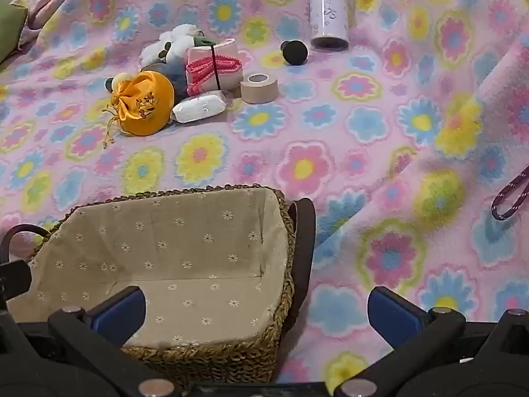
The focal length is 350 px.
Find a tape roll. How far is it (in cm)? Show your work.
Position in the image: (259, 88)
Edges: (241, 89), (277, 86)
Span in the image = sqrt((277 - 241)^2 + (89 - 86)^2) = 36 px
Actual span ≈ 4.6 cm
Distance from the camera = focal length * actual span / span in the image = 350 * 4.6 / 36 = 44.7 cm
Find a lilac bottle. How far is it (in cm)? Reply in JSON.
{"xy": [329, 15], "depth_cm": 47.4}
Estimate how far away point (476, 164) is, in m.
0.25
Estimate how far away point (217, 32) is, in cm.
54.6
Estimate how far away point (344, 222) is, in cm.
31.2
